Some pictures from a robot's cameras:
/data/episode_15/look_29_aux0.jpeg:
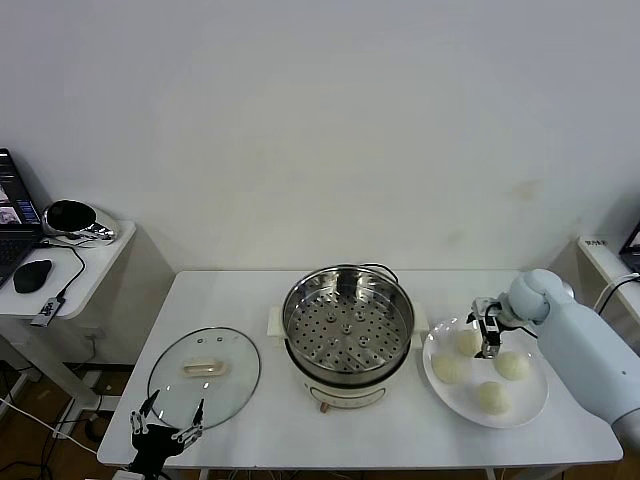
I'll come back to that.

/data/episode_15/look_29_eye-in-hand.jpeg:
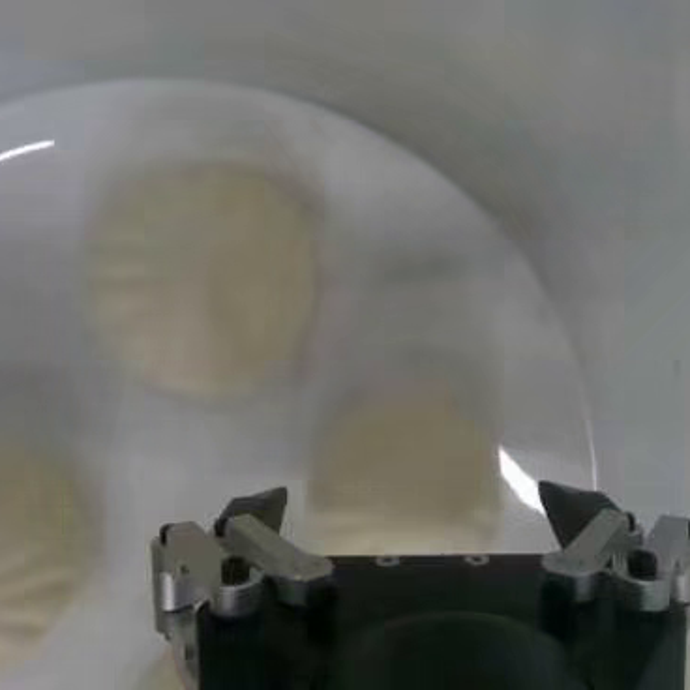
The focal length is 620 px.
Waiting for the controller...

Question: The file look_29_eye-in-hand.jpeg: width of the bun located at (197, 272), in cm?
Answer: 8.1cm

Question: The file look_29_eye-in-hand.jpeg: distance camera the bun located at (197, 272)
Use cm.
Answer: 23.0cm

